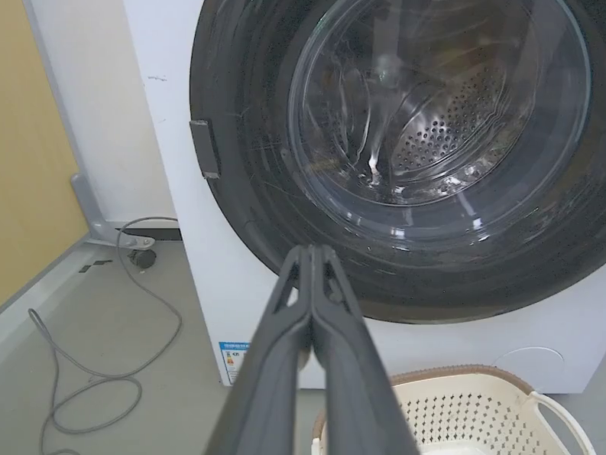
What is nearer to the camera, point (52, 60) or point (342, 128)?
point (342, 128)

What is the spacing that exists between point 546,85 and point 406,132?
0.500 feet

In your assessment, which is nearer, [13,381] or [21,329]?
[13,381]

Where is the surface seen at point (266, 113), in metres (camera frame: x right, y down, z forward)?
(-0.040, -0.120, 0.400)

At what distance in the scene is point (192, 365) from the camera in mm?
743

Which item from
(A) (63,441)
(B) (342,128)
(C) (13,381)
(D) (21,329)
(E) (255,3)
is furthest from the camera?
(D) (21,329)

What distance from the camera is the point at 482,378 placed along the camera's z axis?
497mm

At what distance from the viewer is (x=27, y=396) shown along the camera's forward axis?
28.09 inches

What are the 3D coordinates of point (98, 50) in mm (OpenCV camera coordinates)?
(-486, -420, 895)

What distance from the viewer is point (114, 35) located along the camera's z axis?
874 millimetres

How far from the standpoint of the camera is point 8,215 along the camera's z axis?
2.760 ft

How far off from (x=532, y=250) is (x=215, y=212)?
0.378m

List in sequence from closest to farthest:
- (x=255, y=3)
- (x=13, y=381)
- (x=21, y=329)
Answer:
(x=255, y=3) < (x=13, y=381) < (x=21, y=329)

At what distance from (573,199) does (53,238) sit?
109.9 centimetres

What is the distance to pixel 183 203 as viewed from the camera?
0.467 m

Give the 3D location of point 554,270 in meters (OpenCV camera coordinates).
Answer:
(0.288, 0.050, 0.411)

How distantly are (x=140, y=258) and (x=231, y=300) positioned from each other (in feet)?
2.011

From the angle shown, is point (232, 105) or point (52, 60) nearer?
point (232, 105)

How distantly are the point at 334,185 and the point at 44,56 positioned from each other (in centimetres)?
86.9

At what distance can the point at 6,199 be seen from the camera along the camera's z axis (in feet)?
2.732

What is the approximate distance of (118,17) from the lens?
33.35 inches

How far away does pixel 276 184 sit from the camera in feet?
1.410

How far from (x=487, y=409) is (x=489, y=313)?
0.553 ft
